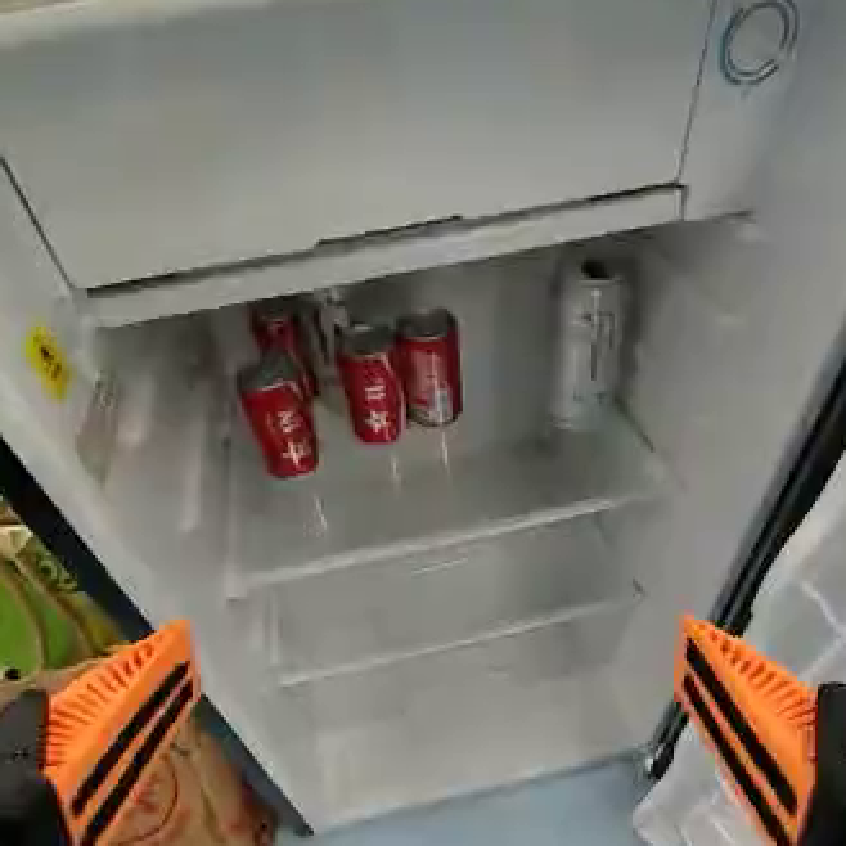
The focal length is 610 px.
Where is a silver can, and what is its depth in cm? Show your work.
Location: (590, 345)
Opposite edges: (584, 427), (595, 260)
Size in pixels = sqrt((595 - 584)^2 + (427 - 260)^2) = 167 px
Real size ≈ 14.6 cm
Depth = focal length * real size / size in pixels = 610 * 14.6 / 167 = 53.3 cm
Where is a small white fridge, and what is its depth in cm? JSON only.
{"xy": [356, 255], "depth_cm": 33.9}
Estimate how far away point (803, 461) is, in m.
0.39
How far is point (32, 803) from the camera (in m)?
0.11
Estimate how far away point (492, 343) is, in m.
0.68
